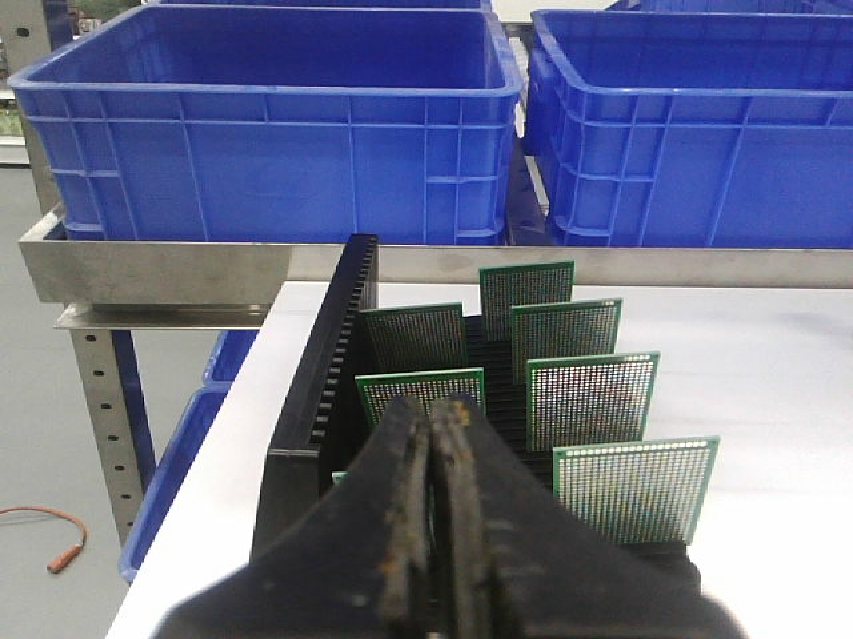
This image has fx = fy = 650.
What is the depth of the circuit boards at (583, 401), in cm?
32.0
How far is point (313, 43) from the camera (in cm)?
78.7
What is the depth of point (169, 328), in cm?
63.9
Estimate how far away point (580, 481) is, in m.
0.26
